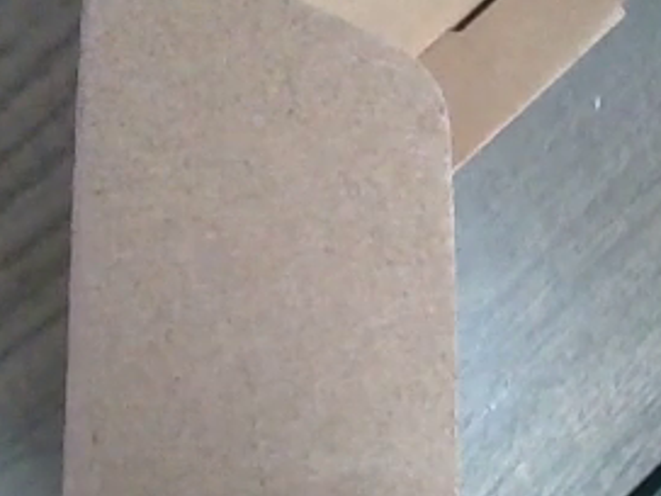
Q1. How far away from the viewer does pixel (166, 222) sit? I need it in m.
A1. roughly 0.067 m

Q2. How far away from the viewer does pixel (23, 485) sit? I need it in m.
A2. roughly 0.257 m

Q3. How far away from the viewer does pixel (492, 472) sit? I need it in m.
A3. roughly 0.321 m

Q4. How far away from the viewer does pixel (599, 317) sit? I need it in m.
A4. roughly 0.334 m

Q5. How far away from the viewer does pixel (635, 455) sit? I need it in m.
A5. roughly 0.345 m

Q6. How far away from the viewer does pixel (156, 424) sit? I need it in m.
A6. roughly 0.064 m

